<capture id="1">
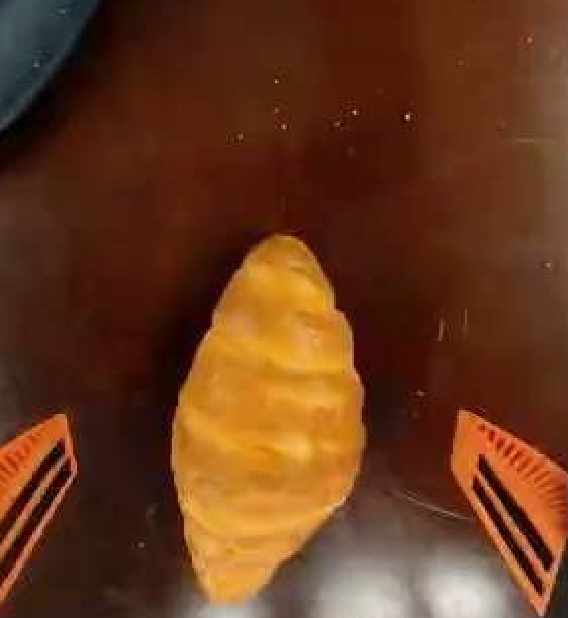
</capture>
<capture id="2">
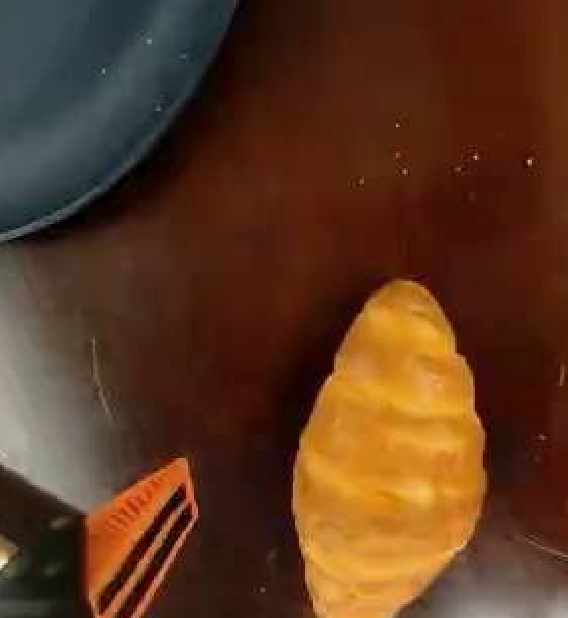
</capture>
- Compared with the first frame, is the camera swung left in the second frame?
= yes
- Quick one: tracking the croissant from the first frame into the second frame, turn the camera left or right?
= right
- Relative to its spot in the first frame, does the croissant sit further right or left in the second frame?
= right
